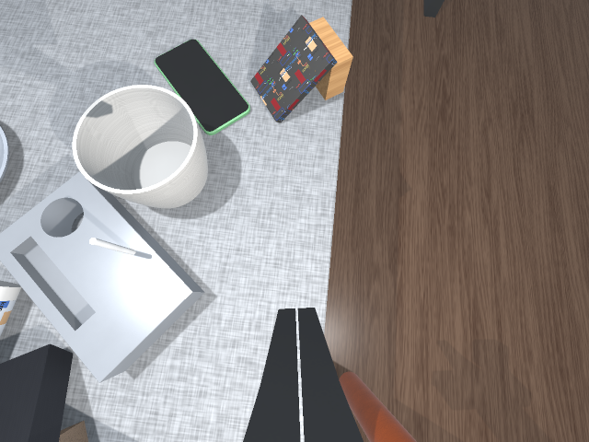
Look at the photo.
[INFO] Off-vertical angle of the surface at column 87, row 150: 3 degrees
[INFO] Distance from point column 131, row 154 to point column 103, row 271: 6 inches
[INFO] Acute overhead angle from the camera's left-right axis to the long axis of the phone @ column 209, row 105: 53 degrees
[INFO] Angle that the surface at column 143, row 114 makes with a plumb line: 7 degrees
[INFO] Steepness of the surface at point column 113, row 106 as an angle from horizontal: 87 degrees
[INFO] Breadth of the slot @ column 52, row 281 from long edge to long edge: 1 inch
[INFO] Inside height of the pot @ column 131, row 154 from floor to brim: 4 inches
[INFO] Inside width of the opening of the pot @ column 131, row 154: 5 inches
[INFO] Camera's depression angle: 75 degrees
